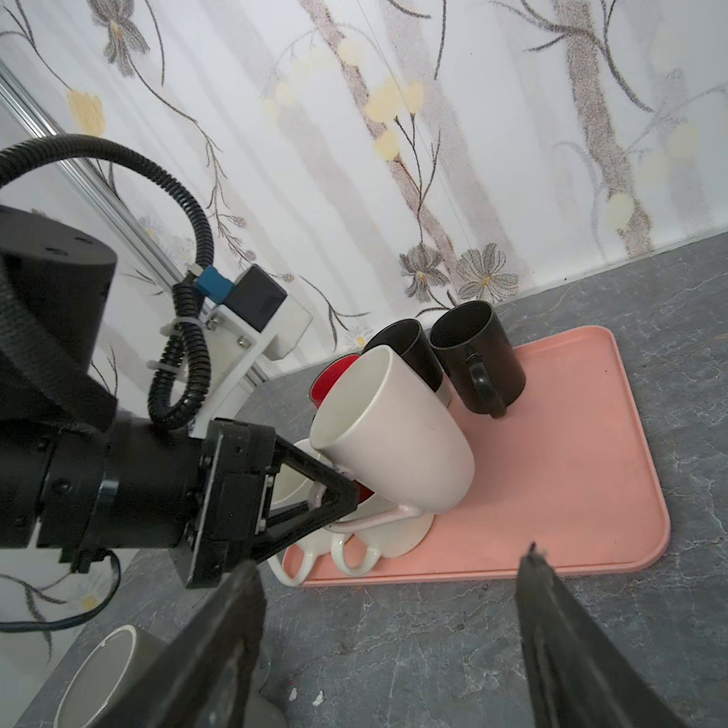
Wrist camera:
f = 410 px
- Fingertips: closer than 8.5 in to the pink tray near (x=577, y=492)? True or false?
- False.
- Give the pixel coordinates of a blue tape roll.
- I can't spot any blue tape roll.
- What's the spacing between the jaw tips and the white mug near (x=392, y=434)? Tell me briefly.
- roughly 6.1 in
